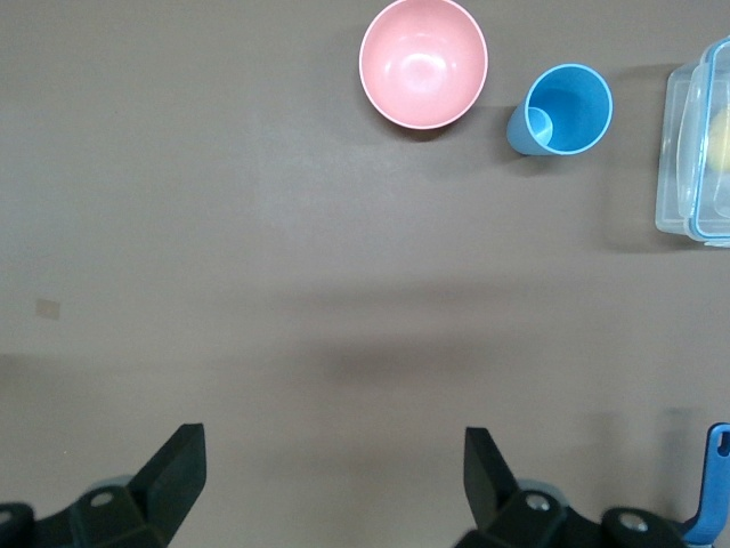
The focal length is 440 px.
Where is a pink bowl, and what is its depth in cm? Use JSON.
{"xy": [424, 46], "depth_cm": 49.4}
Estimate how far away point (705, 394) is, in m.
0.561
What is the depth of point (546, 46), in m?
0.511
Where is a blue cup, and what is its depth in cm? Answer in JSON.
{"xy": [564, 114], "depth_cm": 48.9}
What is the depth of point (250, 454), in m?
0.577
